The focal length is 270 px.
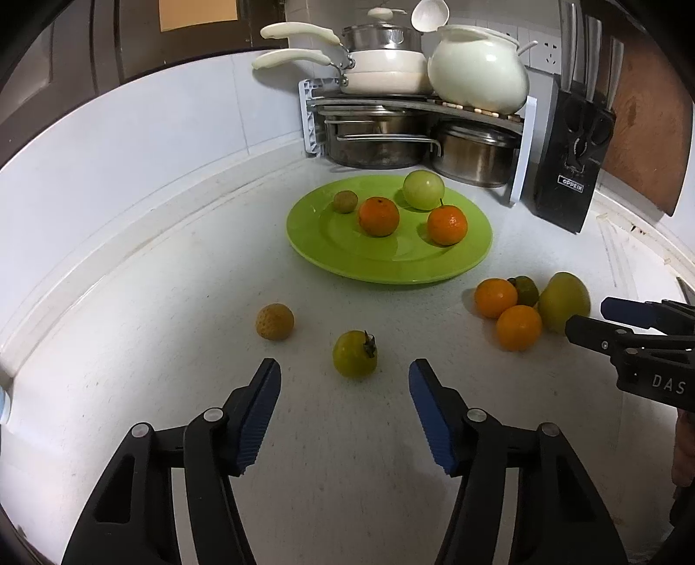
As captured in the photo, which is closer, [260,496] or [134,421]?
[260,496]

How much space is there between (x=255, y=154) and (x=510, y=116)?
0.42m

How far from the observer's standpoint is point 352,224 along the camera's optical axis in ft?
0.94

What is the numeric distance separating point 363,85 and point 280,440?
477 mm

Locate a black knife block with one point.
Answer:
(574,174)

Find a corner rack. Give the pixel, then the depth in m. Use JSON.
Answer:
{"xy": [423, 104], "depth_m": 0.297}

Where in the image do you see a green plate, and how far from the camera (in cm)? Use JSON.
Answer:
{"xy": [348, 257], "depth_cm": 23.2}

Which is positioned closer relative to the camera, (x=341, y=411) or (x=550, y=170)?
(x=341, y=411)

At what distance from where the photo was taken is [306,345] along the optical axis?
0.613 feet

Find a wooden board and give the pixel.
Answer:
(643, 131)

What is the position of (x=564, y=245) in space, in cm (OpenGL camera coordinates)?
(29.0, 6.6, -25.9)

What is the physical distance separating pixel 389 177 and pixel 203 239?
10.45 inches

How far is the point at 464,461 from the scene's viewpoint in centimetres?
5.8

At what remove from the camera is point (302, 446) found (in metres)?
0.14

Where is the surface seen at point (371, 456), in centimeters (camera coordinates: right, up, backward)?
(1.5, -9.1, -13.0)

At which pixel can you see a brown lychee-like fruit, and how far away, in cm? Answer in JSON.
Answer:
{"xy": [275, 320], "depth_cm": 17.9}

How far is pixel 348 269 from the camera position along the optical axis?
0.21 metres

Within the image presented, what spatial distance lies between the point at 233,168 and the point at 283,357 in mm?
359

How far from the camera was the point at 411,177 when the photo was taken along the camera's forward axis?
0.28m

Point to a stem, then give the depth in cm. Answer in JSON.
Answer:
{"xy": [370, 346], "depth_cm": 15.5}

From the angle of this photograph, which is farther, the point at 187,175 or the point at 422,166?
the point at 422,166

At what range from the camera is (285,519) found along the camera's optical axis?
10.4cm

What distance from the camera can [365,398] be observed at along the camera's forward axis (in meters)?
0.16
